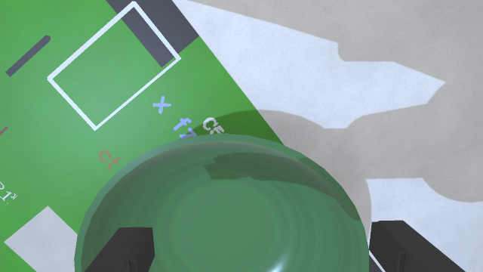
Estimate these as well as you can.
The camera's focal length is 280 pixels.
- Let me know the depth of the bowl at [229, 209].
A. 2 inches
B. 4 inches
C. 6 inches
D. 1 inch
- C.
- pixel [387, 105] relative to the jaws, all three axes please
A. 3 inches right; 2 inches up; 3 inches forward
B. 3 inches left; 2 inches down; 3 inches forward
C. 3 inches right; 2 inches down; 3 inches forward
D. 3 inches left; 2 inches up; 3 inches forward
- A.
- Tell me how far the end effector's fingertips are from pixel [36, 112].
A. 4 inches
B. 5 inches
- B.
- Check whether the end effector's approach axis comes within 2 inches of the bowl at [229, 209].
A. No
B. Yes
- B.
